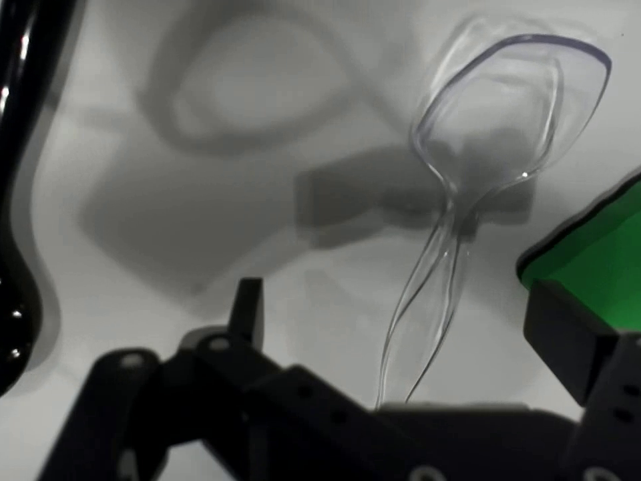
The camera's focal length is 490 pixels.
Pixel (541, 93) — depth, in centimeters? 18.7 centimeters
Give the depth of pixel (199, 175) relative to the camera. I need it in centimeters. 18.6 centimeters
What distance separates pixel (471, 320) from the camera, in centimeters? 22.4 centimeters
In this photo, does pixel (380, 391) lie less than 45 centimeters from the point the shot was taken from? yes
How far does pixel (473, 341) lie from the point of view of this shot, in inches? 9.0 inches
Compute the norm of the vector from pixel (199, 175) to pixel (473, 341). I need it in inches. 5.6 inches
